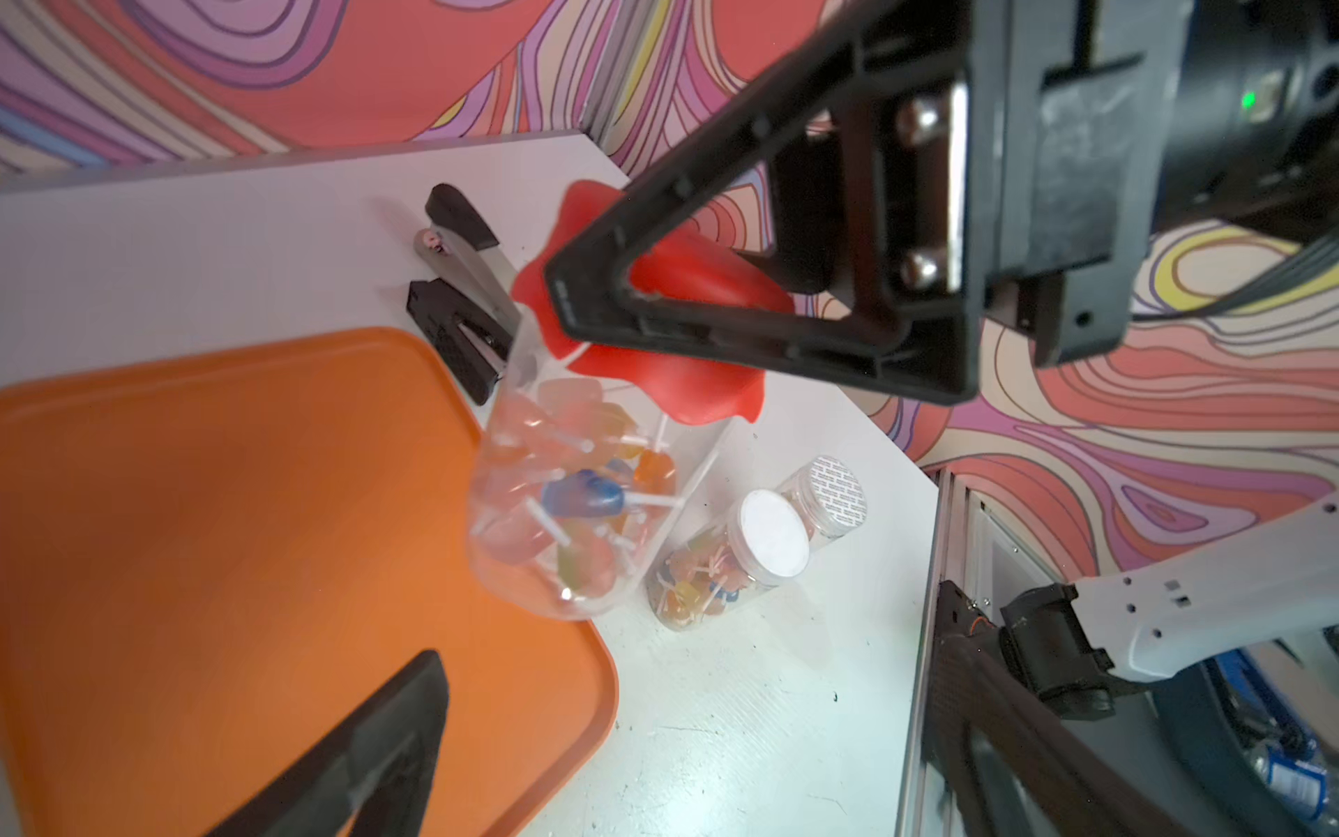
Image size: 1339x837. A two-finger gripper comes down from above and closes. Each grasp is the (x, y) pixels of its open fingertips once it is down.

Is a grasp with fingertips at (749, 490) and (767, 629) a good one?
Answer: Yes

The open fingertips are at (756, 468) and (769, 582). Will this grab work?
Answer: No

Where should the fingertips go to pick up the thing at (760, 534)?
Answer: [[715, 498], [780, 607]]

